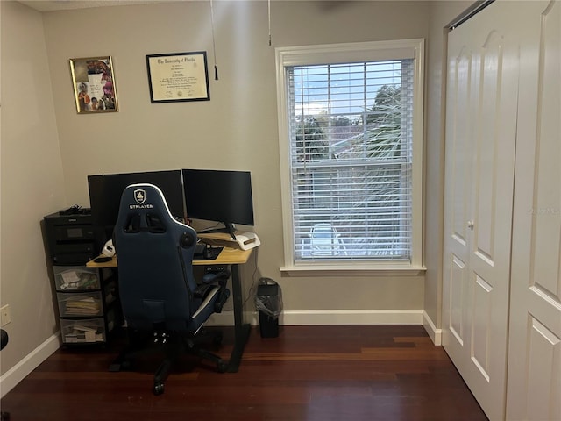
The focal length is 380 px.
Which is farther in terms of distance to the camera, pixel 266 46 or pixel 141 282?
pixel 266 46

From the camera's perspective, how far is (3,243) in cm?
244

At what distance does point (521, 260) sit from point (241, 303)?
1733 mm

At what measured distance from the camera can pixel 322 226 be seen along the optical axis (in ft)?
9.86

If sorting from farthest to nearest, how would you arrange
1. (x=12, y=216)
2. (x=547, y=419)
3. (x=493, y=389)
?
1. (x=12, y=216)
2. (x=493, y=389)
3. (x=547, y=419)

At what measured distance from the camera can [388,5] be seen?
104 inches

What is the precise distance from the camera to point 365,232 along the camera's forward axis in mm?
2973

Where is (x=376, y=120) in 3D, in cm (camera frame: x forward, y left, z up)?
(281, -70, 66)

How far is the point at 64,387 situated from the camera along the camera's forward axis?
7.97ft

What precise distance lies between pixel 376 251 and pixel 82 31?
2.75 m

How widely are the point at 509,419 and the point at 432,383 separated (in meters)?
0.55

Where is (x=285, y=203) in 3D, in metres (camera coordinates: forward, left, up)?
(2.93, -0.04, 0.06)

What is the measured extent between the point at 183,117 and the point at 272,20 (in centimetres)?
95

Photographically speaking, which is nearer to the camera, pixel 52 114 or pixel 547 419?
pixel 547 419

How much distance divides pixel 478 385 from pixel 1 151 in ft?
10.4

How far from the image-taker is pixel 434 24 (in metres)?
2.55

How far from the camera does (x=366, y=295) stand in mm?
3033

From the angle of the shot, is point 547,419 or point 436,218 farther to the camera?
point 436,218

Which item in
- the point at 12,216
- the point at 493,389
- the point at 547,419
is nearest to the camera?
the point at 547,419

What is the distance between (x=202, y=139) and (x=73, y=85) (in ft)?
3.48

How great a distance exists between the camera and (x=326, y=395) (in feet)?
7.36

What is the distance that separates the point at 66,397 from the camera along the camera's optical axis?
2328 millimetres

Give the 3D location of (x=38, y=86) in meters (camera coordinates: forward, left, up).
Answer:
(2.78, 1.76, 0.90)
